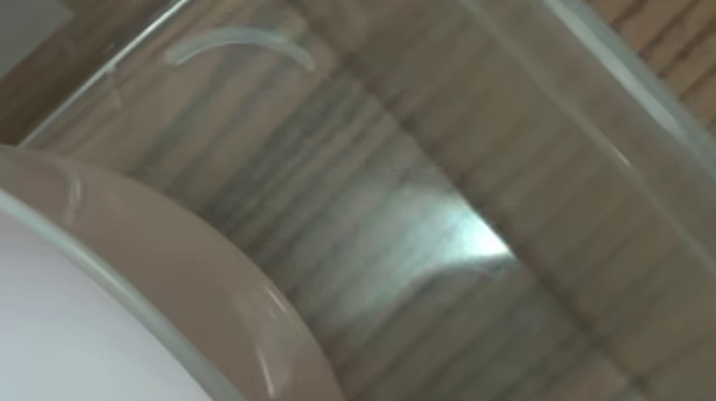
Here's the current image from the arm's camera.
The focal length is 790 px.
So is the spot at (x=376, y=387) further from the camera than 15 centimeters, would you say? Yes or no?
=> Yes.
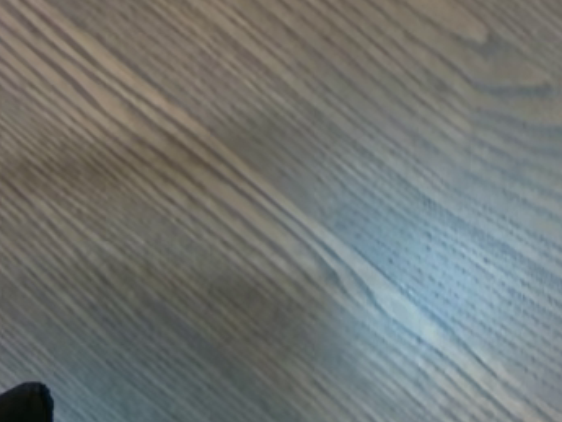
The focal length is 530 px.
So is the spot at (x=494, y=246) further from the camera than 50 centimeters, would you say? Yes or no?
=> No.
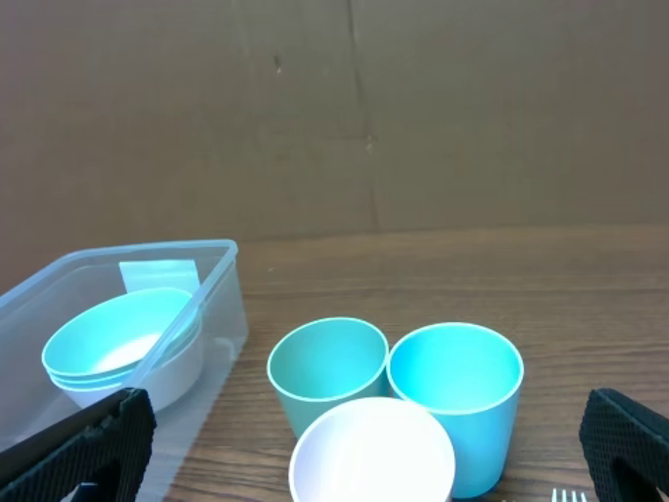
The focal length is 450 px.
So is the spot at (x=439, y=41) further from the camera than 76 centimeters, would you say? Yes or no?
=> No.
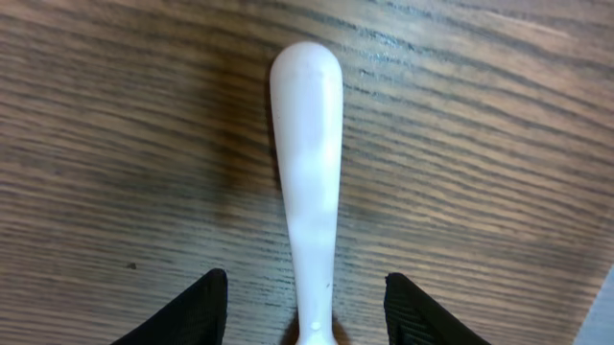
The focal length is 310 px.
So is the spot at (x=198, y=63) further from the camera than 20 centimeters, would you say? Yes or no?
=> No.
